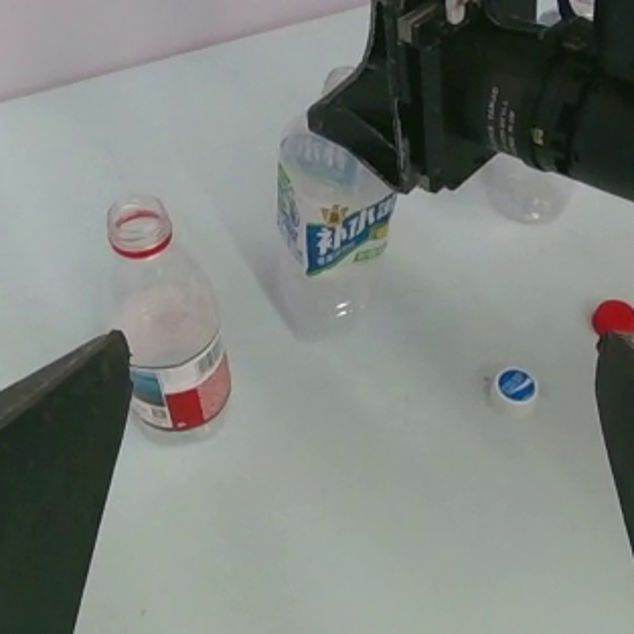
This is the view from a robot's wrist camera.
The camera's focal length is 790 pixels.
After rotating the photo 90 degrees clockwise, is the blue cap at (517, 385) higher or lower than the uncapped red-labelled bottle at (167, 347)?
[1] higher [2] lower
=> 2
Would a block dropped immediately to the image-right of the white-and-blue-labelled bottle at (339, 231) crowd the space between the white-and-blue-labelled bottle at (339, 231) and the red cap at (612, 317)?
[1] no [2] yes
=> 2
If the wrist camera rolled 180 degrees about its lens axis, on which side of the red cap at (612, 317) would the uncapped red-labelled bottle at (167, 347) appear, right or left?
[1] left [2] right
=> 2
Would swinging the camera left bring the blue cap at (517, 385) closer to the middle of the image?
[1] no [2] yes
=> 1
